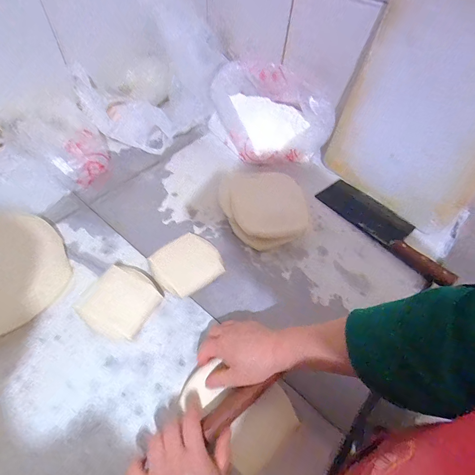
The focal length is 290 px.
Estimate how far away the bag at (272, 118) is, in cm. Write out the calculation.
Edge pixels: (216, 112), (334, 112)
Actual span ~ 28.7 cm
Span in pixels = 334 - 216 = 118 px
Depth = focal length * actual span / span in pixels = 290 * 28.7 / 118 = 70.5 cm
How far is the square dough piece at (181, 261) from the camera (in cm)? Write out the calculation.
Edge pixels: (156, 282), (214, 247)
Actual span ~ 11.8 cm
Span in pixels = sqrt((214 - 156)**2 + (282 - 247)**2) = 68 px
Depth = focal length * actual span / span in pixels = 290 * 11.8 / 68 = 50.3 cm
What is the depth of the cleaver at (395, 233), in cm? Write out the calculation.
Edge pixels: (330, 186), (456, 281)
Actual span ~ 32.6 cm
Span in pixels = sqrt((456 - 330)**2 + (281 - 186)**2) = 158 px
Depth = focal length * actual span / span in pixels = 290 * 32.6 / 158 = 59.8 cm
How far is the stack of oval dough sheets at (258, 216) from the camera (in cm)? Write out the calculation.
Edge pixels: (220, 207), (308, 207)
Actual span ~ 18.3 cm
Span in pixels = 308 - 220 = 88 px
Depth = focal length * actual span / span in pixels = 290 * 18.3 / 88 = 60.3 cm
